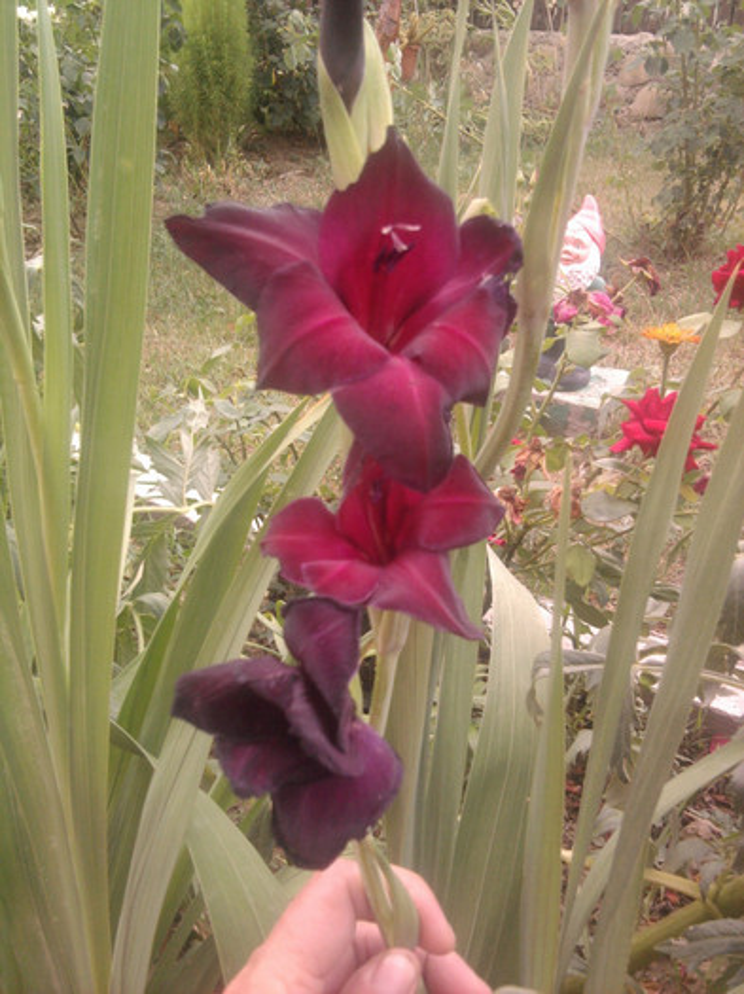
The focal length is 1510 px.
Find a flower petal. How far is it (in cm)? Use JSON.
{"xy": [389, 239], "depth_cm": 51.2}
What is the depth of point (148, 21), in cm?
70.4
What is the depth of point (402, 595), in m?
0.491
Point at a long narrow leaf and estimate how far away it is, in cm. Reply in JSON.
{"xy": [635, 601], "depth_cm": 67.7}
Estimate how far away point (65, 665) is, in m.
0.794
